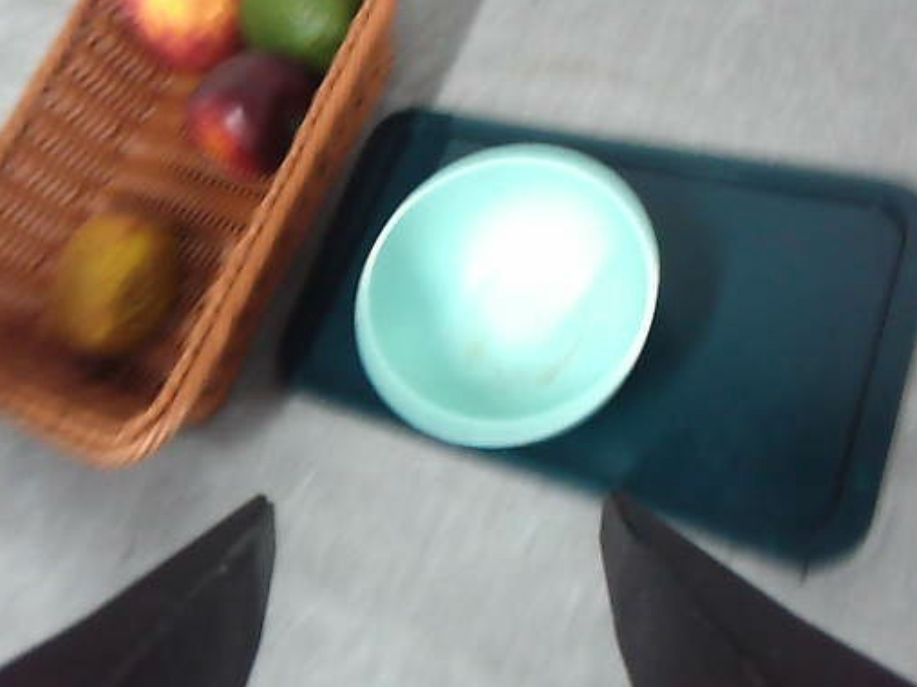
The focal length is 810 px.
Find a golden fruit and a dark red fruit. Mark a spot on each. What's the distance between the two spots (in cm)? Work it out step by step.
Golden fruit: pixel (114, 277), depth ≈ 39.3 cm
Dark red fruit: pixel (252, 109), depth ≈ 39.5 cm
Gap across the image ≈ 10.5 cm
Depth gap = 39.5 − 39.3 = 0.2 cm
Straight-line distance = √(gap across the image² + depth gap²) = √(10.5² + 0.2²) = 10.5 cm
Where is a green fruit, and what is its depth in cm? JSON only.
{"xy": [297, 6], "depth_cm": 41.0}
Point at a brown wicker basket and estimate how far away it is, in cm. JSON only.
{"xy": [6, 239], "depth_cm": 45.0}
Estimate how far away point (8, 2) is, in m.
0.592
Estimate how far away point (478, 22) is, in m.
0.452
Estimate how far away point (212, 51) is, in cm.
45.2
